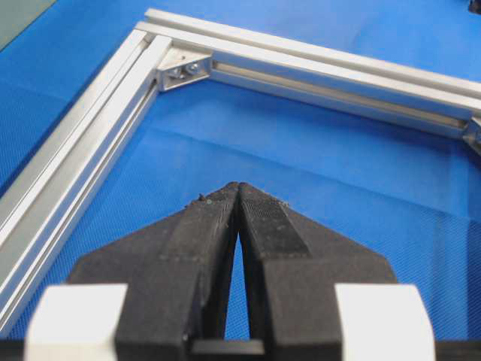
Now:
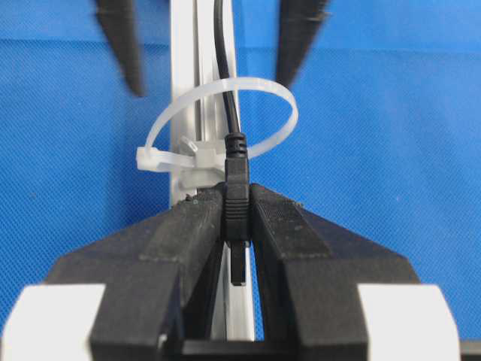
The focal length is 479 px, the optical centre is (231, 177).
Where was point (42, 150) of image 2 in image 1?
hidden
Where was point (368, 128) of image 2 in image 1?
out of view
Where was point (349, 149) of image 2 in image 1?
out of view
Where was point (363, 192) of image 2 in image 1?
out of view
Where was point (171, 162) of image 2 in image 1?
out of view
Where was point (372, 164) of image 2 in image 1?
out of view
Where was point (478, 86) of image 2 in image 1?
out of view
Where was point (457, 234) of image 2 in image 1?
out of view
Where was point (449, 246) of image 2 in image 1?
out of view
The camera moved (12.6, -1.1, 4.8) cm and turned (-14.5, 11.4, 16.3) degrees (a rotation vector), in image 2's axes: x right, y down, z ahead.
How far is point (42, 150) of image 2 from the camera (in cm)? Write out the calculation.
Same point in image 1: hidden, so can't triangulate
Estimated depth: about 21.7 cm
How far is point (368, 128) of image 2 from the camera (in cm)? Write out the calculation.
Same point in image 1: out of view, so can't triangulate
Estimated depth: about 23.7 cm
